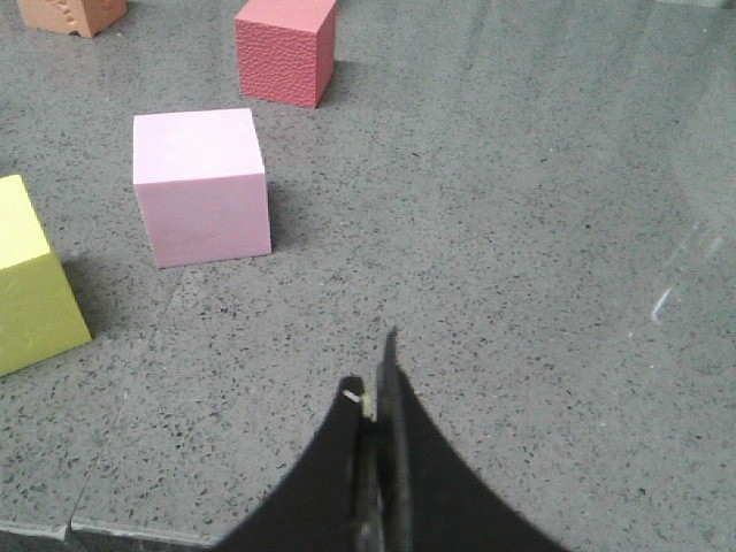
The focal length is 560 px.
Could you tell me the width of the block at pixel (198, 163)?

around 6.2 cm

